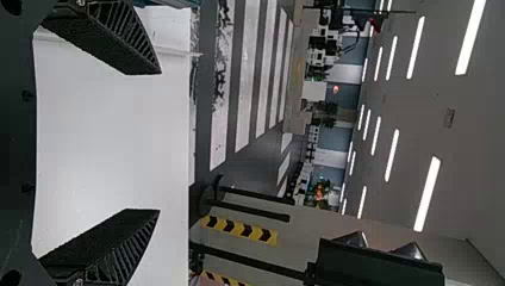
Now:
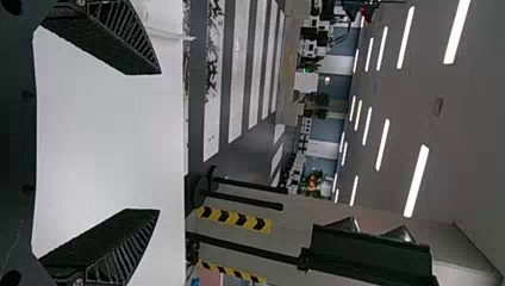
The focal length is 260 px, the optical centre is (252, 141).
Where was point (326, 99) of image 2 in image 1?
[335, 108]
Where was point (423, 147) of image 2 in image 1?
[434, 158]
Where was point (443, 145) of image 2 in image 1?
[455, 158]
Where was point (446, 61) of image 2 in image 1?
[457, 72]
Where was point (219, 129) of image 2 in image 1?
[226, 138]
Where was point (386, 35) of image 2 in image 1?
[396, 44]
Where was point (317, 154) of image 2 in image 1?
[324, 163]
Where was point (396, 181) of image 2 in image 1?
[405, 193]
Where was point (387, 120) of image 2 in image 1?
[397, 130]
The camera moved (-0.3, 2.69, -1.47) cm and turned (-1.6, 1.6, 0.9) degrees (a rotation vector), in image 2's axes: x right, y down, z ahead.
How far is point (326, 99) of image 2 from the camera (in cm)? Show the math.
Same point in image 1: (335, 108)
Lens distortion: small
With the camera's turn undone = (335, 108) rotated by (1.6, -1.6, -0.9) degrees = (327, 100)
Parallax in x = 327 - 326 = 1 px, too small to triangulate
Depth by eye ~ 1379.4 cm
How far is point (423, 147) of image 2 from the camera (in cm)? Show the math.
Same point in image 1: (434, 158)
Lens distortion: small
With the camera's turn undone = (434, 158) rotated by (1.6, -1.6, -0.9) degrees = (423, 148)
Parallax in y = 148 - 147 = 1 px, too small to triangulate
Depth by eye ~ 378.3 cm
